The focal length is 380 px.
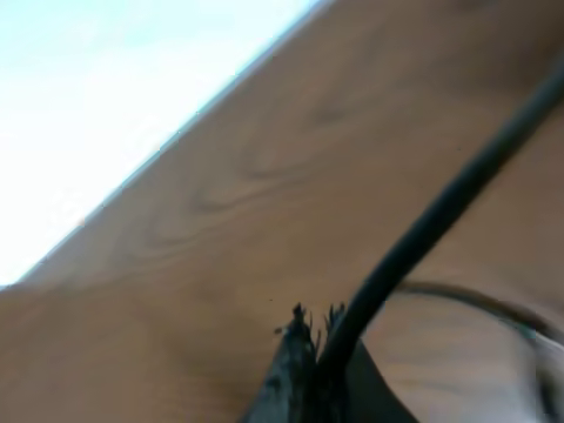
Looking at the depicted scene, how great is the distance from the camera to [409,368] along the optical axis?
26.9 centimetres

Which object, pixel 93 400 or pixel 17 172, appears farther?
pixel 93 400

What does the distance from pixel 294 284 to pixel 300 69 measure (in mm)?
200

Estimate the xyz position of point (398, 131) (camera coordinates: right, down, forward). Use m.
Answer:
(0.090, -0.062, 0.288)

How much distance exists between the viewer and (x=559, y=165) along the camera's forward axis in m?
0.216

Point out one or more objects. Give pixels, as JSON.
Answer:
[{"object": "black cable", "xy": [450, 193]}]

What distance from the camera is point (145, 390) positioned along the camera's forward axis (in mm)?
490

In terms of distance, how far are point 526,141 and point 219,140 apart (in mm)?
302

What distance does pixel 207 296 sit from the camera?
42.2cm

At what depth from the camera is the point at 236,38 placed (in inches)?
14.80

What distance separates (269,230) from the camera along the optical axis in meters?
0.368

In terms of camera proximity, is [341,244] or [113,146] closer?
[341,244]

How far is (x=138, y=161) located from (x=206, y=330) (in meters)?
0.257

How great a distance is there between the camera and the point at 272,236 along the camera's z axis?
1.202 ft

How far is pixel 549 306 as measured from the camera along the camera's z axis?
21.5 cm

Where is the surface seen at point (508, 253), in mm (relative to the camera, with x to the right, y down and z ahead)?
(144, 26, 232)

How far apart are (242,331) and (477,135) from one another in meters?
0.276

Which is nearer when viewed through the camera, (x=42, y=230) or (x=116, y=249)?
(x=116, y=249)
